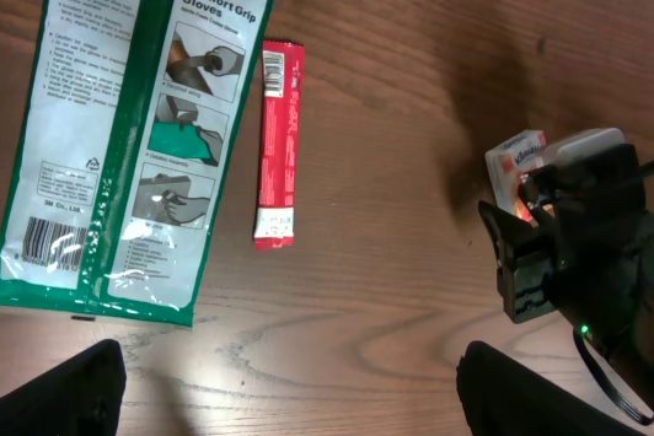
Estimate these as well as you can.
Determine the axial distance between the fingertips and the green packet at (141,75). 20.4 cm
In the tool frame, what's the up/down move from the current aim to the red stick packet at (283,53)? 5.5 cm up
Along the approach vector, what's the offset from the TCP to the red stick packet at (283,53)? 24.7 cm
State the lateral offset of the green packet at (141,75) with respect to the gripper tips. 9.5 cm to the left
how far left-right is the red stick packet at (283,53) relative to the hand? 0.4 cm to the left
